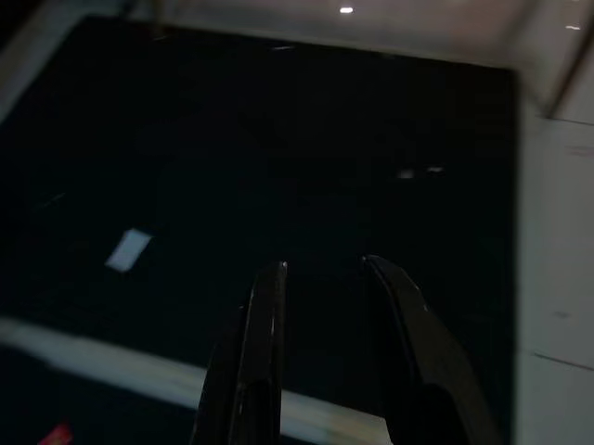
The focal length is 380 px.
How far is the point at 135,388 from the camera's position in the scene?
2.380 ft

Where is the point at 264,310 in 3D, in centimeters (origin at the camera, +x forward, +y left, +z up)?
(8.0, 0.8, -2.0)

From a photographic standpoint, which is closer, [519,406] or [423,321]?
[423,321]

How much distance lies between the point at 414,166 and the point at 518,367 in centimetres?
46.6

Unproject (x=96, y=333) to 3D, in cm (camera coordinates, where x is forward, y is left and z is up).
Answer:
(77.5, 42.2, -24.1)

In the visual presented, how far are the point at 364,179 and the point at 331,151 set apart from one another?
0.351 feet

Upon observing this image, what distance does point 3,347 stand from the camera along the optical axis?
778 millimetres

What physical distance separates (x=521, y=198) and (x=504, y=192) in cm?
3.8

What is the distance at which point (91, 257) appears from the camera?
0.840 m

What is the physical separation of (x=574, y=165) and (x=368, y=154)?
0.477 meters

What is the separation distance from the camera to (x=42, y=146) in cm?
96.8

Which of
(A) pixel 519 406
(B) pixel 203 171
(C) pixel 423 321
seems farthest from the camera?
(B) pixel 203 171

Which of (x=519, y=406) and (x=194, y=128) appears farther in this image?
(x=194, y=128)

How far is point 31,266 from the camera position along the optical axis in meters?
0.842

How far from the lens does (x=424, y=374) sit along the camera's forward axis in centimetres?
6.5

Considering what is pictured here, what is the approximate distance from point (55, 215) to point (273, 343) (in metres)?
0.996

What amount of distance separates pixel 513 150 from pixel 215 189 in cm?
71.0

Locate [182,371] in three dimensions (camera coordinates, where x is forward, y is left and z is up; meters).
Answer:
(0.732, 0.229, -0.302)

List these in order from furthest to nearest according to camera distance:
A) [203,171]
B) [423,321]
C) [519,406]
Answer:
1. [203,171]
2. [519,406]
3. [423,321]

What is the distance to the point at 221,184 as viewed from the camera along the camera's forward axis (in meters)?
0.893

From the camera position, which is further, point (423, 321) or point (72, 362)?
point (72, 362)

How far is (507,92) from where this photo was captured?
3.151ft

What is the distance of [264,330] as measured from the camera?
75mm
